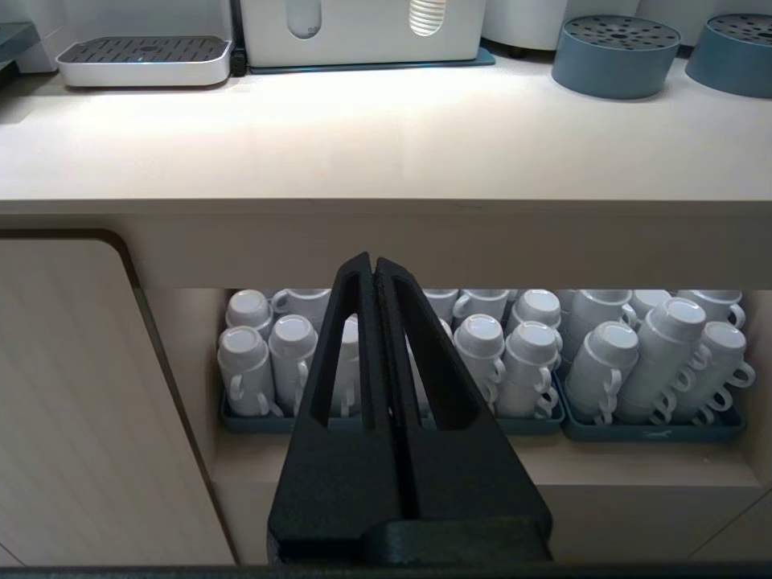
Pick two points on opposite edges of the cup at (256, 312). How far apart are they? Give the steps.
Actual span ~ 7.0 cm
Opposite edges: (229, 303), (272, 318)
Apparent span = sqrt((272 - 229)**2 + (318 - 303)**2) = 46 px
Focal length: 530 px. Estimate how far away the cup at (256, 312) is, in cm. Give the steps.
Distance = focal length * actual span / apparent span = 530 * 7.0 / 46 = 80.7 cm
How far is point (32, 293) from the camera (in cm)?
49.1
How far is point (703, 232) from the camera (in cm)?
43.7
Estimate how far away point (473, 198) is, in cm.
42.0
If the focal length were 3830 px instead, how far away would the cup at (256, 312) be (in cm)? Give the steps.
Distance = focal length * actual span / apparent span = 3830 * 7.0 / 46 = 582.8 cm
